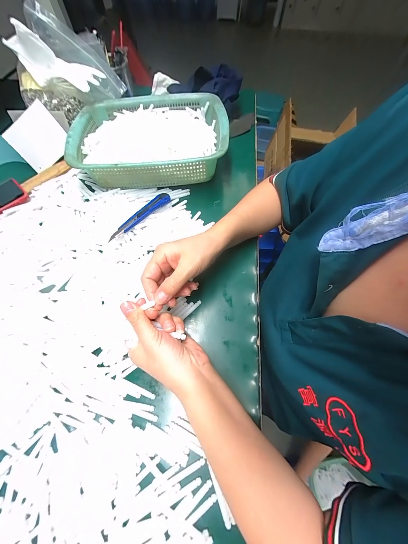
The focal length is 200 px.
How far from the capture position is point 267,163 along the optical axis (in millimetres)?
717

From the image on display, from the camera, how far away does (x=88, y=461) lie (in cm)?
23.6

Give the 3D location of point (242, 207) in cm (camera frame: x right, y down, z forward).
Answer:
(6.1, -10.2, 32.1)

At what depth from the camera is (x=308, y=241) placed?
24.4 cm

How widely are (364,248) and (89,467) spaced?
368 mm

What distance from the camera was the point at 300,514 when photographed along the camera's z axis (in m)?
0.184

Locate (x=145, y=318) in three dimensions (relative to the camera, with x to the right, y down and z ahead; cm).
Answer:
(-6.6, 5.2, 22.9)

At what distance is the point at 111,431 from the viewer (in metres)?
0.248

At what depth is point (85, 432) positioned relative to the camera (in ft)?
0.810

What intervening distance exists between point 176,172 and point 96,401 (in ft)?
1.254

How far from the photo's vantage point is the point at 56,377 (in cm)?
26.7

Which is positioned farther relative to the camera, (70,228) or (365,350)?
(70,228)

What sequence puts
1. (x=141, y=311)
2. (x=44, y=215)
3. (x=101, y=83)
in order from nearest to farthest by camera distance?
1. (x=141, y=311)
2. (x=44, y=215)
3. (x=101, y=83)

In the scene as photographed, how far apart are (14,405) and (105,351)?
0.386 feet

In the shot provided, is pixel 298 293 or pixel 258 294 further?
pixel 258 294

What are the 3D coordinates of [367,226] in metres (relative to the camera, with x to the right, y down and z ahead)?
(0.133, -0.037, 0.166)

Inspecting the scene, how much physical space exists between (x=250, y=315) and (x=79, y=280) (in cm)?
28.2

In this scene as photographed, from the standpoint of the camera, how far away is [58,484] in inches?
8.93

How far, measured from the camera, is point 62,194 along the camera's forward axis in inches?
16.15

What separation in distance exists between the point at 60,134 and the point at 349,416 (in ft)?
2.077

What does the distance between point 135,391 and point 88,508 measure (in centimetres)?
11.3

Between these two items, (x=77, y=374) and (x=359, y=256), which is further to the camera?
(x=77, y=374)

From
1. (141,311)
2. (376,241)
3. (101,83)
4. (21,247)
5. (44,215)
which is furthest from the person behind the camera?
(101,83)
